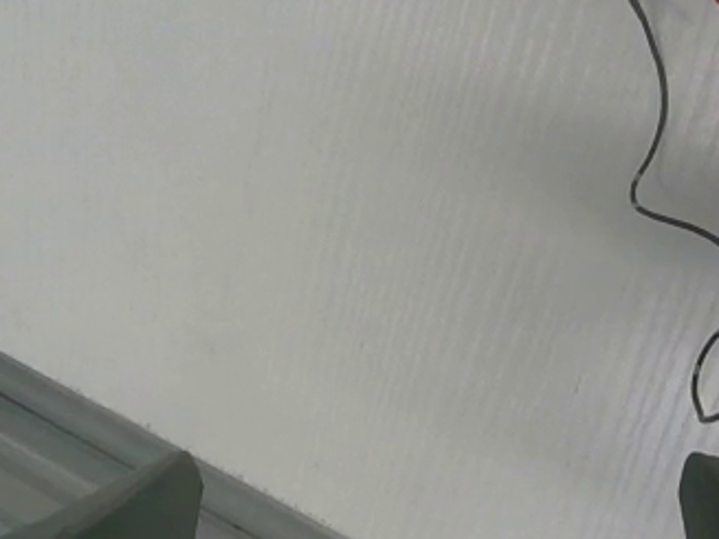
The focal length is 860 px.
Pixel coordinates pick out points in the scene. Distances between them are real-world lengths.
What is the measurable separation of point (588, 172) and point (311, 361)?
11.4cm

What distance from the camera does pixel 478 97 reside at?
25.5 cm

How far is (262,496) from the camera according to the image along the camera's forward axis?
321mm

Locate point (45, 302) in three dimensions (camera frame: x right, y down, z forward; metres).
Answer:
(-0.124, 0.013, 0.357)

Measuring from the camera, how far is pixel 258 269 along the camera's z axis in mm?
302

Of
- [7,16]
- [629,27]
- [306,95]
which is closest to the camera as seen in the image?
[629,27]

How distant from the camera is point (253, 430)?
0.317m

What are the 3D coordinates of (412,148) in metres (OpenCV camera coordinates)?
(0.017, -0.036, 0.267)

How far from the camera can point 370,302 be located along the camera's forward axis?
28.3 cm

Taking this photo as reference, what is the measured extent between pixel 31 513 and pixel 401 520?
0.190 meters

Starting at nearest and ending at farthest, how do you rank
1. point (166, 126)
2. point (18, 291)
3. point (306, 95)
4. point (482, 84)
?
point (482, 84), point (306, 95), point (166, 126), point (18, 291)

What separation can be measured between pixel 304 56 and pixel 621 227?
11.1cm

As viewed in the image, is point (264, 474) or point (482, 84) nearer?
point (482, 84)

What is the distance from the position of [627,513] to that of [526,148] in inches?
4.52

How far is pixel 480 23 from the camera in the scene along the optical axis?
0.824 ft

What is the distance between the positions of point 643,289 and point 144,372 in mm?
192

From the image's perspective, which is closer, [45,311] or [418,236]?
[418,236]

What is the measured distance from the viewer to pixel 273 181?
0.292 m

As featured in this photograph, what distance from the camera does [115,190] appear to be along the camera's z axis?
32.6 centimetres

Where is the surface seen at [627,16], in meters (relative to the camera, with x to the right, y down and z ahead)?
(0.071, -0.067, 0.232)

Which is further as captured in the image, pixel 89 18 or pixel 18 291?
pixel 18 291

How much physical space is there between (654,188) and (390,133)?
3.18 inches

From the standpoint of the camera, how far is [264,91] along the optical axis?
0.288m
